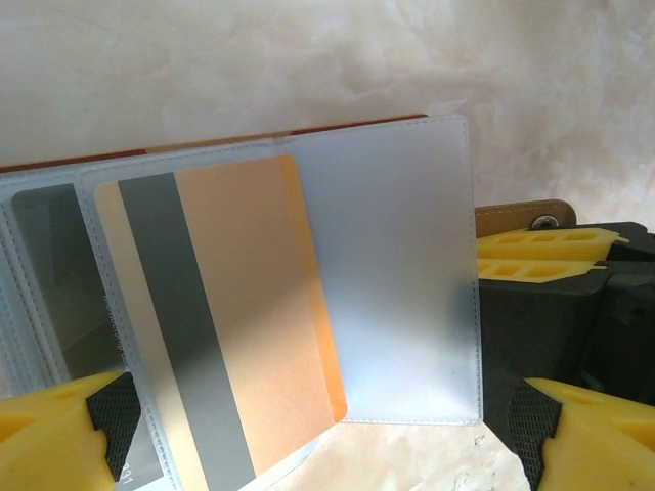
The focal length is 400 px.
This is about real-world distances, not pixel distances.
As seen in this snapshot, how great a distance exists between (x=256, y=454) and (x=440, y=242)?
0.272 feet

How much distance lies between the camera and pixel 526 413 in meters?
0.088

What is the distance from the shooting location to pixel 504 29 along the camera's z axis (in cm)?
17.1

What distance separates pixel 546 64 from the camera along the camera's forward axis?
0.610 feet

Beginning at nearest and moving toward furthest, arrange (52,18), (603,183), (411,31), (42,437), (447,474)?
(42,437)
(52,18)
(411,31)
(447,474)
(603,183)

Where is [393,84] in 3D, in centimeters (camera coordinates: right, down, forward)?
(2.7, -6.1, 14.9)

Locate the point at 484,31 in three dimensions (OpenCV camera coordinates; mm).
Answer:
(68, -91, 166)

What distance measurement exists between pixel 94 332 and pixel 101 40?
78 millimetres

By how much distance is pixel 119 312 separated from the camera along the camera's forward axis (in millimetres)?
93

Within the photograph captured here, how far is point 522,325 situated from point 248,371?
0.076 meters

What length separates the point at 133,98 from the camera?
4.34 inches

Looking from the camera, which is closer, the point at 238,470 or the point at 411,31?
the point at 238,470

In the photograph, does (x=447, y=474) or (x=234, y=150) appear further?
(x=447, y=474)

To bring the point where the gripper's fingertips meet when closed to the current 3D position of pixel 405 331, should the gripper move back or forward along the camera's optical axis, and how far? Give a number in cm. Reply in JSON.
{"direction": "forward", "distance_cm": 3.8}

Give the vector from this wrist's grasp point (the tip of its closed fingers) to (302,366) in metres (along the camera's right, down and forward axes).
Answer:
(-0.006, 0.002, 0.029)

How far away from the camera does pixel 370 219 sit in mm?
128

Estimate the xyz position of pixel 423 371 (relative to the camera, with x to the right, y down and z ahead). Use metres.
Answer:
(0.034, 0.040, 0.132)

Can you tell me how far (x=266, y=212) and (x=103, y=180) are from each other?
4.1 centimetres

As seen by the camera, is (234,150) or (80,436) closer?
(80,436)

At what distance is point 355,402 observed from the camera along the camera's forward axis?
0.456 ft

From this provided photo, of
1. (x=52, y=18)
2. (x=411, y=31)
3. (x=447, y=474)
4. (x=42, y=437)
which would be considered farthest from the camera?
(x=447, y=474)

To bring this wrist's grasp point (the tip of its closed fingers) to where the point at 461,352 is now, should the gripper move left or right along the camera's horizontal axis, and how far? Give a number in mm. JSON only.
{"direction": "right", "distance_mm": 43}

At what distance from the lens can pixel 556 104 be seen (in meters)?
0.194

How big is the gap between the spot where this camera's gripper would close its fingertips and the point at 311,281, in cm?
4.0

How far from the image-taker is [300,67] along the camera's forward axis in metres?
0.131

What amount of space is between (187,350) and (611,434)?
0.089 meters

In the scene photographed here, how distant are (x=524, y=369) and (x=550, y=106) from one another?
14.1 cm
